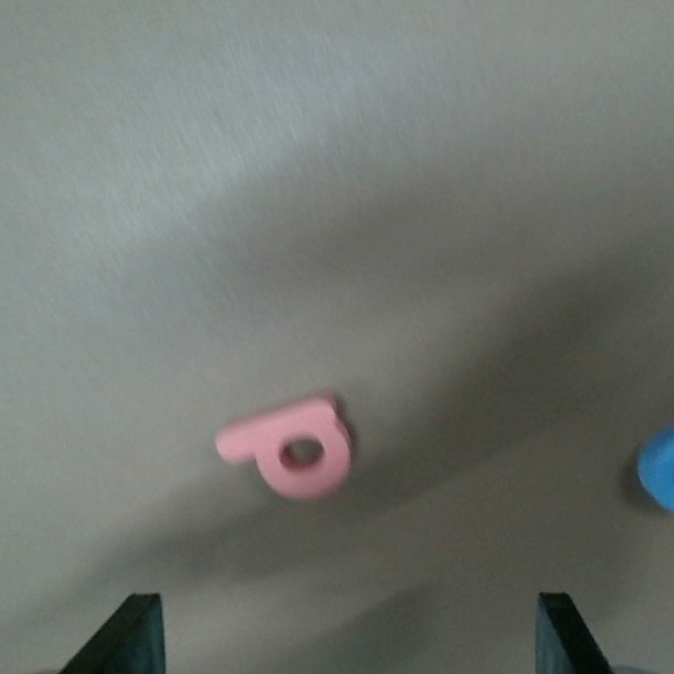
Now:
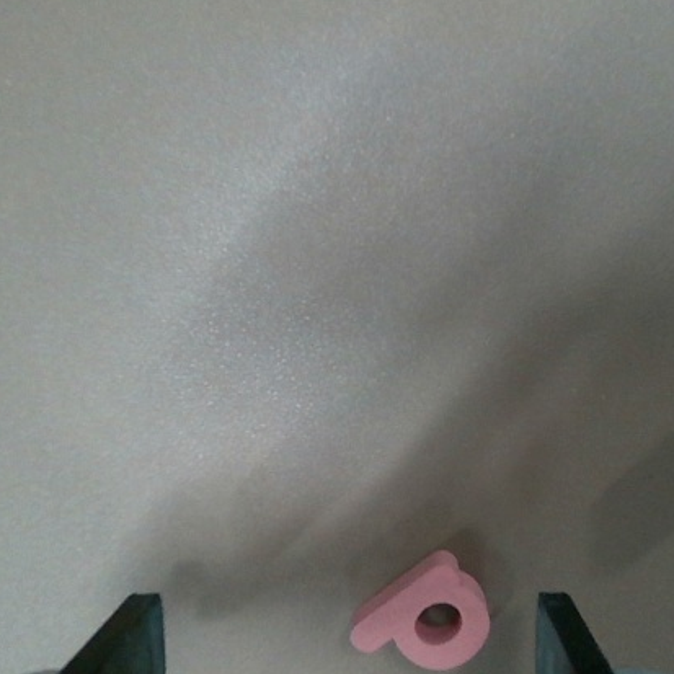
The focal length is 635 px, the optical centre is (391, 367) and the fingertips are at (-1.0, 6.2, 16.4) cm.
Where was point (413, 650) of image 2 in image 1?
[270, 469]
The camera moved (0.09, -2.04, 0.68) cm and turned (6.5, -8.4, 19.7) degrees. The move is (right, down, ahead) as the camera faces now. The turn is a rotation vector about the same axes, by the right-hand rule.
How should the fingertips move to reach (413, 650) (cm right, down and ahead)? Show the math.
Same point in image 1: (270, 469)
Lens distortion: small
With the camera's turn undone = (270, 469) rotated by (-6.5, 8.4, -19.7) degrees = (415, 561)
Parallax in y = 561 − 650 = -89 px
Pixels from centre = 561 − 367 = 194 px
Depth = (focal length × move down − pixels from centre × move ahead) / parallax = (635 × (-2.04) − 194 × 0.68) / (-89) = (-1295.4 − 131.92) / (-89) = -1427.32 / (-89) = 16.0 cm
Right of the camera = (x − centre x) × depth / focal length = (413 − 391) × 16.0 / 635 = 0.6 cm
Down from the camera = (y − centre y) × depth / focal length = (650 − 367) × 16.0 / 635 = 7.1 cm
Offset = (right, down, depth) − fingertips = (0.6, 7.1, 16.0) − (-1.0, 6.2, 16.4) = (1.6, 0.9, -0.4) cm
Between the fingers? yes
